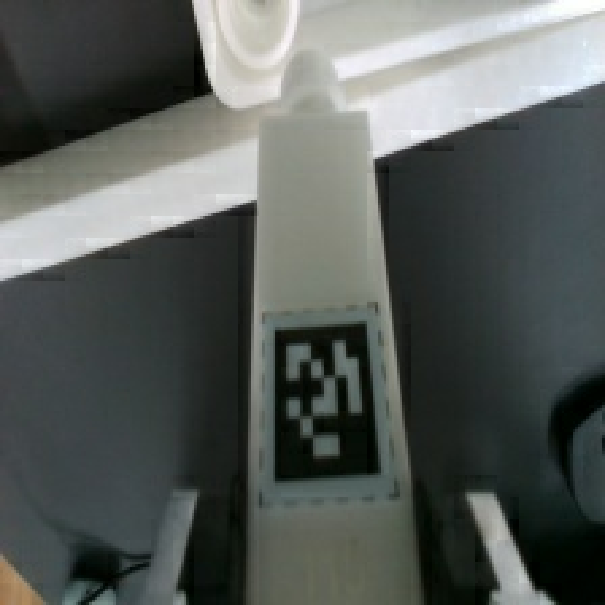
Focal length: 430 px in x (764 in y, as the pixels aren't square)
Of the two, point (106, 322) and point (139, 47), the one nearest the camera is point (139, 47).
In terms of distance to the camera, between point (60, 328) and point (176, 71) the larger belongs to point (60, 328).
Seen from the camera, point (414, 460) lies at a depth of 0.389 metres.
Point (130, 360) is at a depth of 0.308 metres.
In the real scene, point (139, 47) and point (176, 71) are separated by 0.018 metres, point to point.
